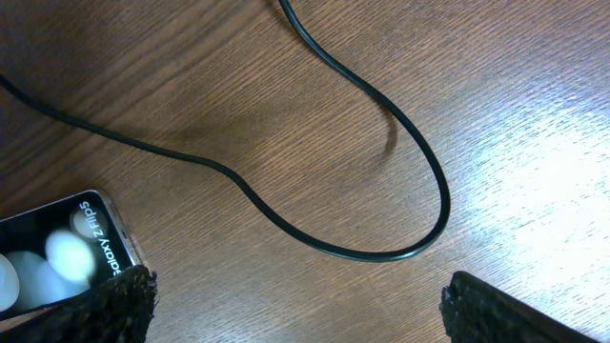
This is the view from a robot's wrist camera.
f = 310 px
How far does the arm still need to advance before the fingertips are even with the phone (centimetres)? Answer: 10.0
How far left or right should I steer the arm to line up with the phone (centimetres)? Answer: 16.6 left
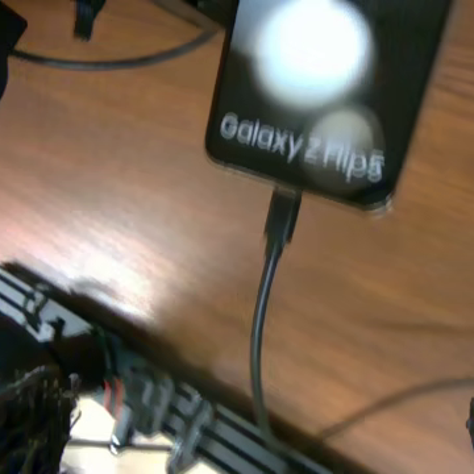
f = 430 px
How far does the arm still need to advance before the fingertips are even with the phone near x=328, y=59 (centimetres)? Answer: 7.4
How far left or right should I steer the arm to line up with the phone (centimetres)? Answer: 1.6 right
